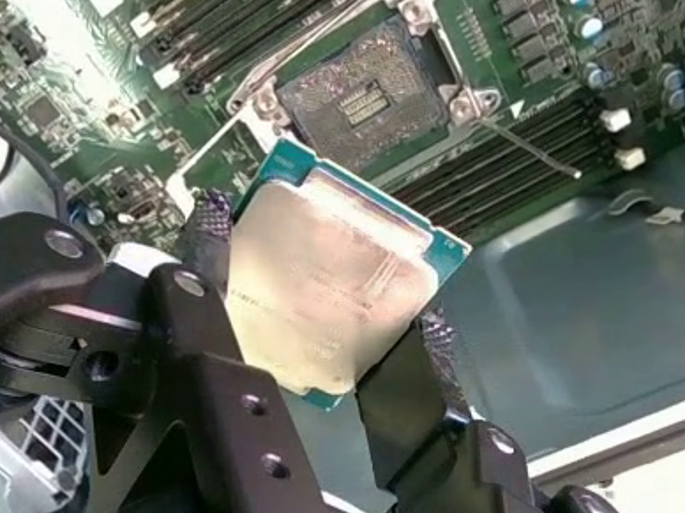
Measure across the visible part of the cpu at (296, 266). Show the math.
Physical span ≈ 4.2 cm
Edges: (231, 226), (401, 331)
Apparent span = √((401 − 231)² + (331 − 226)²) = 200 px
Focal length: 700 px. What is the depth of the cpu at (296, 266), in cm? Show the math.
Distance = focal length × physical span ÷ apparent span = 700 × 4.2 ÷ 200 = 14.7 cm
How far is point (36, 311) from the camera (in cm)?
9.6
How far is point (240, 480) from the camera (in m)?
0.073
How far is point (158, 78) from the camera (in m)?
0.283
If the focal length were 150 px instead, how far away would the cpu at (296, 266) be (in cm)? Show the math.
Distance = focal length × physical span ÷ apparent span = 150 × 4.2 ÷ 200 = 3.1 cm
